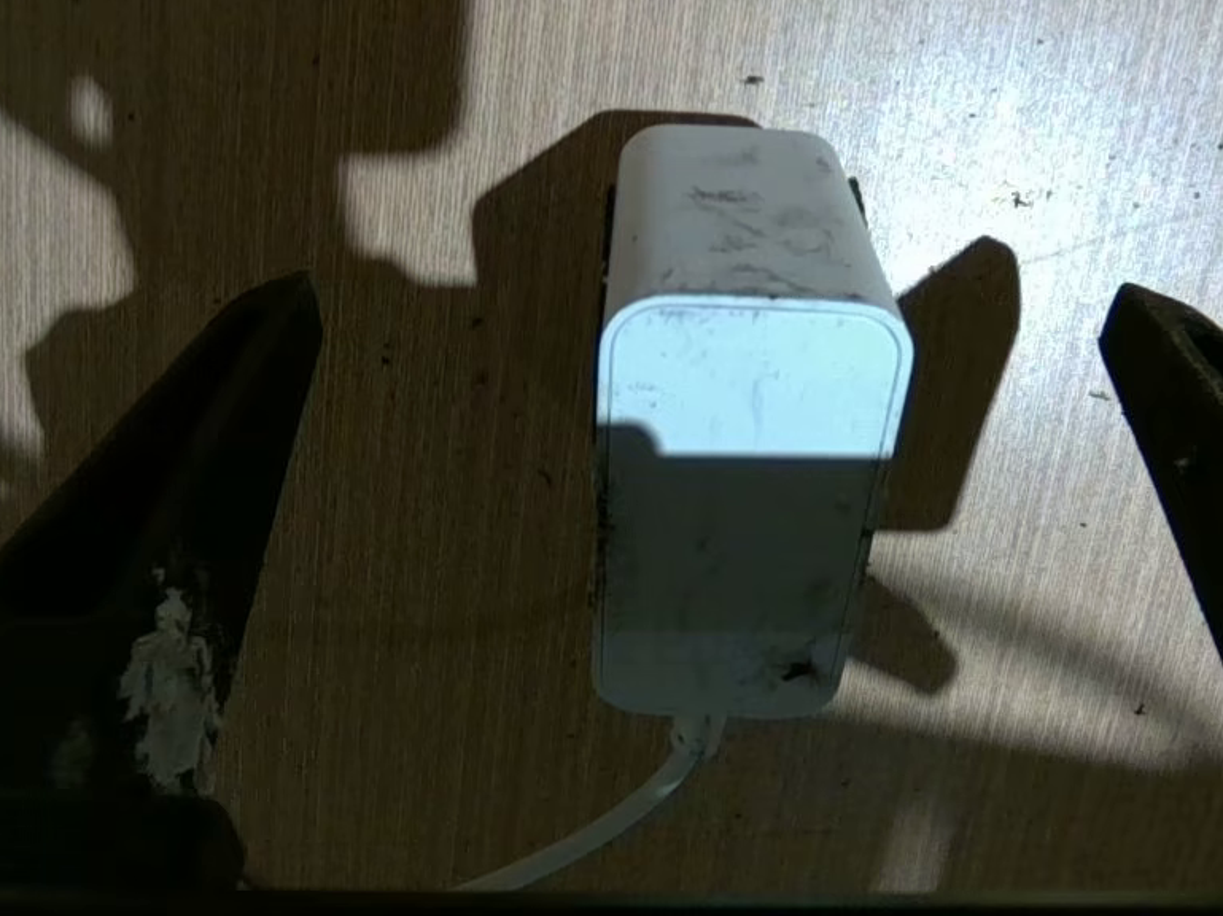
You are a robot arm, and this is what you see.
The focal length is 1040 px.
width (the white adapter) - 2.8 centimetres.
length estimate for the white adapter - 6.5 centimetres.
